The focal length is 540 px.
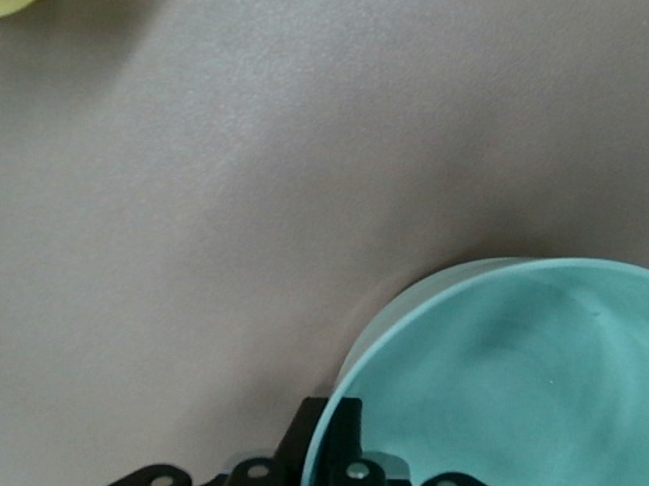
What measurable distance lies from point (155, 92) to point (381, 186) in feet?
0.233

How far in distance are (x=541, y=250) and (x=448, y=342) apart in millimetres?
40

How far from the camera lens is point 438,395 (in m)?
0.169

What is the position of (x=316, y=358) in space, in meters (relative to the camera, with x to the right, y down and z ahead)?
(-0.002, 0.037, 0.175)

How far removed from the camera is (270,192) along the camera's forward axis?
163 millimetres

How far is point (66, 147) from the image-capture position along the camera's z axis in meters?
0.165

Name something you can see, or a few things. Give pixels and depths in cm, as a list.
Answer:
- bowl (567,415): 16.7 cm

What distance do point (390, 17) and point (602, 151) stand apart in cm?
7.2

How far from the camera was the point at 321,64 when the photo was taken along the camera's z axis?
15.3 centimetres

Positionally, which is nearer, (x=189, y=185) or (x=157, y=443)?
(x=189, y=185)

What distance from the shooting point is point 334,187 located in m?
0.161

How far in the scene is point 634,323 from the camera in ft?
0.473

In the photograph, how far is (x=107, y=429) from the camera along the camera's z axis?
187mm

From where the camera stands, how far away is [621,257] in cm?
15.9

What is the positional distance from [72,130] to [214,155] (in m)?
0.043

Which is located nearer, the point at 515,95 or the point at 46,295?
the point at 515,95

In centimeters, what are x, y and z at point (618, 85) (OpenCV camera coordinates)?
(8.4, -4.5, 14.7)
